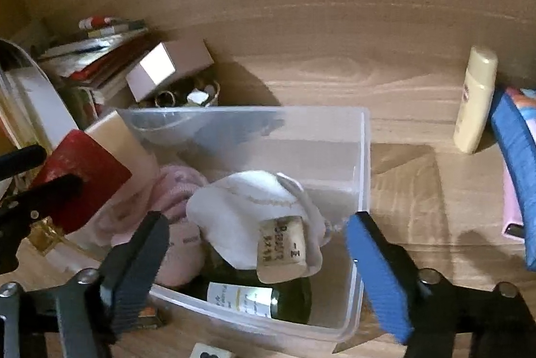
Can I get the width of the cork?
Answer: 2.3 centimeters
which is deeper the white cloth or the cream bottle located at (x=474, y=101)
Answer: Farther: the cream bottle
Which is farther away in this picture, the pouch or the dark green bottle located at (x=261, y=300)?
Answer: The pouch, by depth.
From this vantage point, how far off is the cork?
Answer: Approximately 13.6 centimeters.
